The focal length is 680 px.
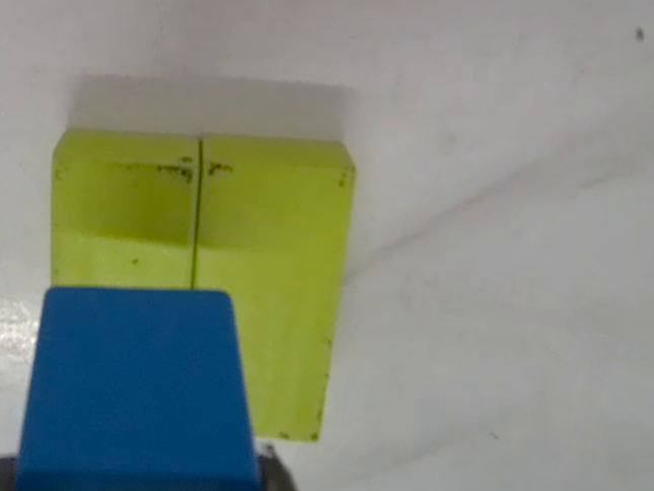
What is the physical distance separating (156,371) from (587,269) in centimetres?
10.8

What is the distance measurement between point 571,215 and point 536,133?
0.77 inches

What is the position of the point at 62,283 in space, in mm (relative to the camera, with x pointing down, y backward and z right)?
(8, -137, -55)

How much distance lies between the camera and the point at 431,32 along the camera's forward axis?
14.2cm

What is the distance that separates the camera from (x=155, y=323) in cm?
10.1

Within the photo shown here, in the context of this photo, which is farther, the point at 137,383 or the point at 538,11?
the point at 538,11

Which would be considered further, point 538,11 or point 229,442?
point 538,11

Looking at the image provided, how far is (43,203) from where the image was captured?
14.4 cm

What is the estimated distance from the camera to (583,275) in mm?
171

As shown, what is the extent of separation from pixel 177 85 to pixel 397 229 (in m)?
0.056

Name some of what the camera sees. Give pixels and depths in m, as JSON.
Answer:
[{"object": "blue cube", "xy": [135, 446], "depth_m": 0.086}]

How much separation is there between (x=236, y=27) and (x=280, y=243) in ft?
0.136

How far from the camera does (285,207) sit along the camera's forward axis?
0.449 ft

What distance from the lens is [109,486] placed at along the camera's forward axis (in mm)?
83

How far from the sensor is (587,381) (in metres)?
0.184

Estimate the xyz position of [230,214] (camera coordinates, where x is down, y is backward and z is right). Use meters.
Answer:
(-0.006, -0.136, -0.019)

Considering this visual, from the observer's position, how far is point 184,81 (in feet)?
0.450

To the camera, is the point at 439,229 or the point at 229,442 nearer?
the point at 229,442
